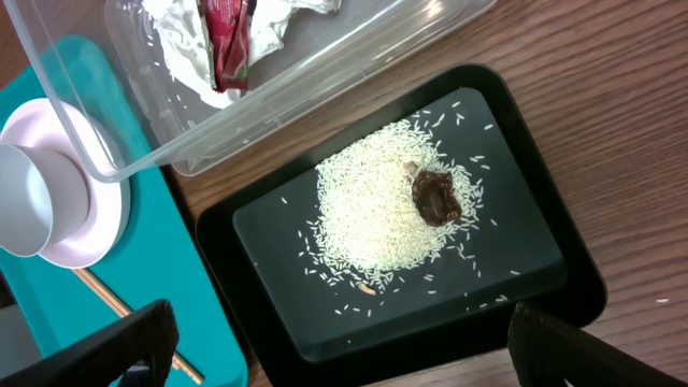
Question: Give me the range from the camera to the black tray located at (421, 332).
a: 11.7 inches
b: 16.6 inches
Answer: a

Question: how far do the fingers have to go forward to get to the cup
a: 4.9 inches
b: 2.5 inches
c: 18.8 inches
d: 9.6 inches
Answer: d

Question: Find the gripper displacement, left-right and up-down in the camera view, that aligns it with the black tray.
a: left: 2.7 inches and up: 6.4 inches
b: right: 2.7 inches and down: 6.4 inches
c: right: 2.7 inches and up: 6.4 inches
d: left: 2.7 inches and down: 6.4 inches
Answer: b

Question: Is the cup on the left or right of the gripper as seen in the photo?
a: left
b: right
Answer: a

